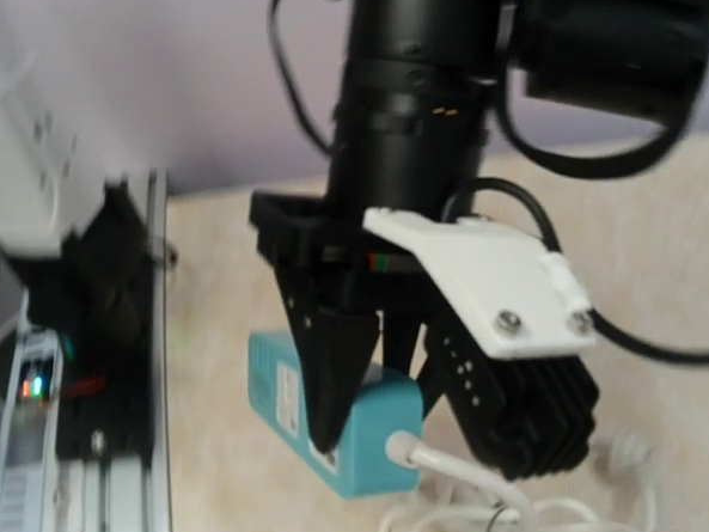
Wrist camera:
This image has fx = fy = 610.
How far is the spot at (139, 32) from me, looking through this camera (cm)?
Roughly 50.0 centimetres
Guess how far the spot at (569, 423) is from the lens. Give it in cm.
Roughly 14.2 centimetres
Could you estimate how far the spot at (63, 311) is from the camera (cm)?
Roughly 35.8 centimetres
